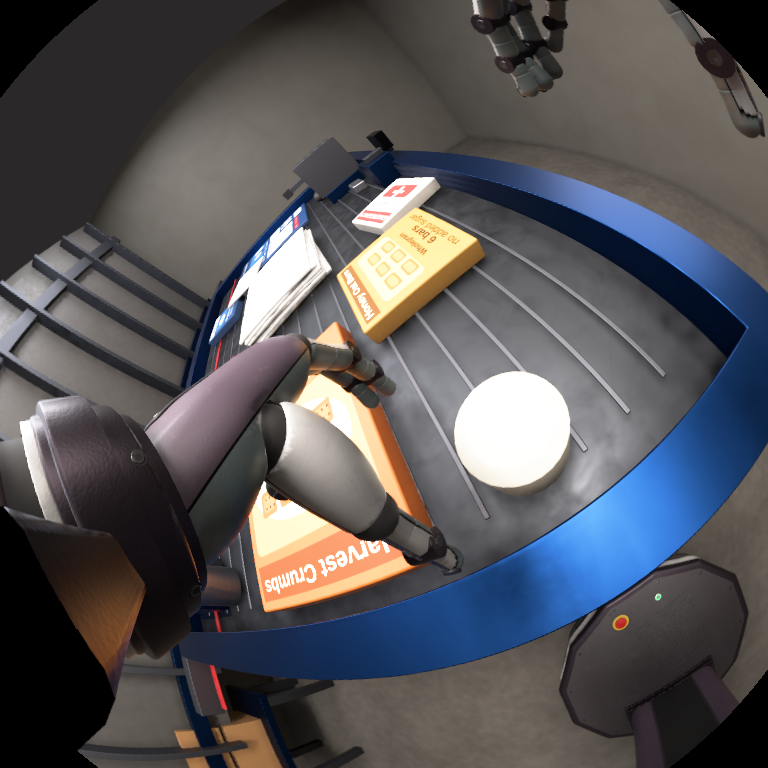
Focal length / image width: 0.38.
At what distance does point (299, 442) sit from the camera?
0.080m

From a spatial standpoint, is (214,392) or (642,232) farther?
(642,232)

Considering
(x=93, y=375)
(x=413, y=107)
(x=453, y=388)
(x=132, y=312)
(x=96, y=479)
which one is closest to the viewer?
(x=96, y=479)

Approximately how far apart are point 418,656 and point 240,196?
11.361 ft

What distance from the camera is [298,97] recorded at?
175.0 centimetres

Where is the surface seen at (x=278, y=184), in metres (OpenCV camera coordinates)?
(-1.110, -2.100, 2.389)

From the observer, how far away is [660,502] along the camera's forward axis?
0.475 feet

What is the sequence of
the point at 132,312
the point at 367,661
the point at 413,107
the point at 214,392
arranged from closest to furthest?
the point at 214,392 → the point at 367,661 → the point at 132,312 → the point at 413,107

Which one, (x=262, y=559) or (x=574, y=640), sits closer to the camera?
(x=262, y=559)

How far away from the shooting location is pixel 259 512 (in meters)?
0.464

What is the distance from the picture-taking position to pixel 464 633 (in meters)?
0.192

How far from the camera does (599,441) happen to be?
25.4 centimetres

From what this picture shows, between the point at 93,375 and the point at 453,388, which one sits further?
the point at 93,375

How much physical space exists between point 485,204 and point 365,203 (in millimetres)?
575

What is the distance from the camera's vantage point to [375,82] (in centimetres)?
181.2

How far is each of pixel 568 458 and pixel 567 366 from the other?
11.6cm

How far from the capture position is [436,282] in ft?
1.535

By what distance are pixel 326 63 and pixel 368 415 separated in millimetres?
3456

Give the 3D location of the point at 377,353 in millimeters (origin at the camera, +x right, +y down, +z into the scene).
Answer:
(-12, -57, 533)

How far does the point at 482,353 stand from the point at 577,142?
7.997 feet

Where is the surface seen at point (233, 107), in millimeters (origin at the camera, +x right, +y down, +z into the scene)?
(-1467, -2696, 1595)

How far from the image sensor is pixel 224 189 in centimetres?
220.1

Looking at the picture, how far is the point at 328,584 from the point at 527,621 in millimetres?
256
